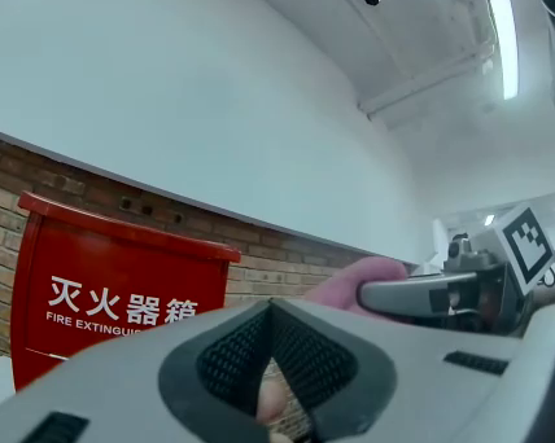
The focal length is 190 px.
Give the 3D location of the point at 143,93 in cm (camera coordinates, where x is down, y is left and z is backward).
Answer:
(-42.7, 45.6, -49.9)

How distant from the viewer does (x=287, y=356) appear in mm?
94

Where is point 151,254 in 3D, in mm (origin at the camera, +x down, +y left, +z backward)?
(53, 188, -261)

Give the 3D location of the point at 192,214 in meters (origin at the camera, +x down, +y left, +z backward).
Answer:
(-0.025, 0.333, -0.729)

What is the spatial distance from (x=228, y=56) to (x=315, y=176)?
766mm

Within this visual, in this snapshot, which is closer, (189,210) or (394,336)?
(394,336)

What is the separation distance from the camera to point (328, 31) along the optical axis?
1.23 meters

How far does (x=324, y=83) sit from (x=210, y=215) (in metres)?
1.30

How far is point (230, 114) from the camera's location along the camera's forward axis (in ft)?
2.37

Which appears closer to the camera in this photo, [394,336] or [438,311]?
[394,336]

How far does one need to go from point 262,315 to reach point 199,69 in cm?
92.0

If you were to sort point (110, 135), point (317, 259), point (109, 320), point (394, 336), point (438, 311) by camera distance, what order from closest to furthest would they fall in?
point (394, 336) < point (438, 311) < point (109, 320) < point (110, 135) < point (317, 259)

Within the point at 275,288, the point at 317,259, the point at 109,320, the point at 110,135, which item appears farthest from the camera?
the point at 317,259

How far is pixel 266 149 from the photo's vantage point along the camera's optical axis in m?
0.83

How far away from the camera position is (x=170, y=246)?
27.5cm

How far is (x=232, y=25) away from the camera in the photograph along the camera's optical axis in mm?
767

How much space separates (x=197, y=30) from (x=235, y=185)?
796 millimetres

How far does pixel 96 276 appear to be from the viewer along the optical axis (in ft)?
0.69

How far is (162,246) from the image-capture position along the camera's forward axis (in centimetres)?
26.9

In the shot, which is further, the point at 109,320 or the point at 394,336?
the point at 109,320

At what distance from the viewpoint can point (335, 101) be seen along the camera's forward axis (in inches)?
51.51

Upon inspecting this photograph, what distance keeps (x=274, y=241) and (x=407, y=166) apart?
2.52 metres

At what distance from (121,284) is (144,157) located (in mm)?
443
